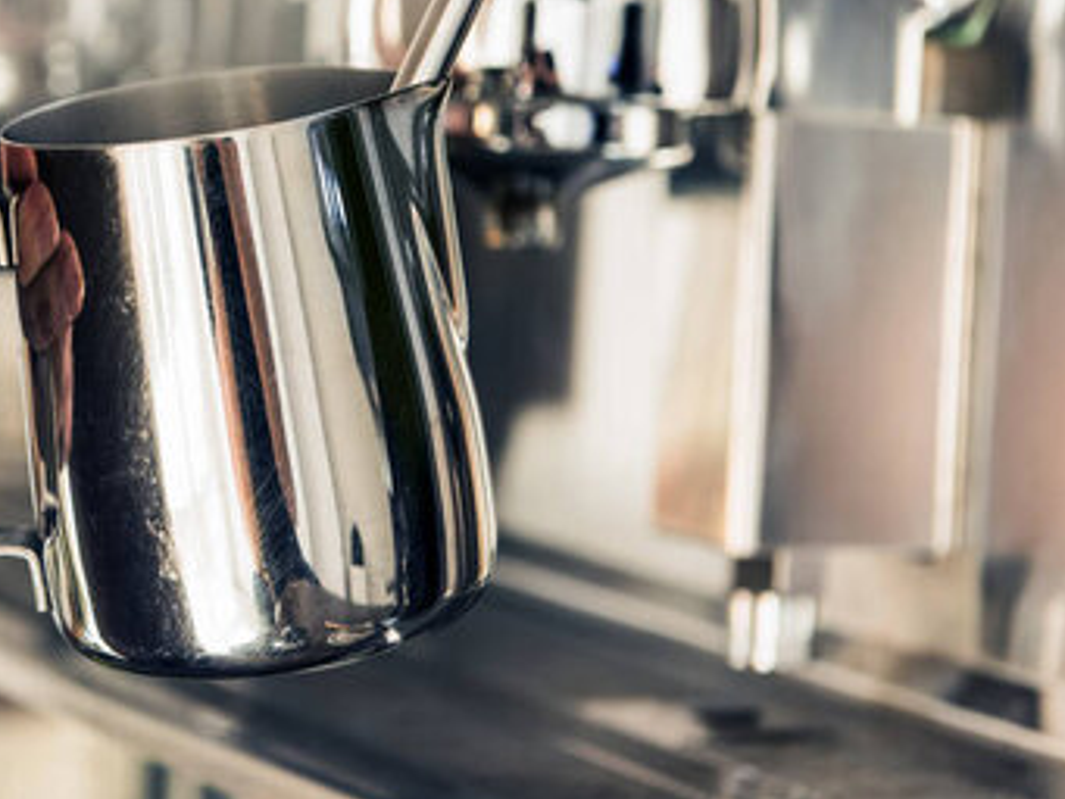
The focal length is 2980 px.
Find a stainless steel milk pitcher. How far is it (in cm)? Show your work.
Position in the image: (238, 372)
Opposite edges: (220, 79), (251, 672)
Apparent size = sqrt((251 - 220)^2 + (672 - 79)^2) = 594 px
Actual size ≈ 10.6 cm
Distance from the camera = focal length * actual size / apparent size = 2980 * 10.6 / 594 = 53.2 cm
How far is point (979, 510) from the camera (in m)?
0.713
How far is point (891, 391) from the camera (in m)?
0.703
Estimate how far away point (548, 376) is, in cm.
83.6
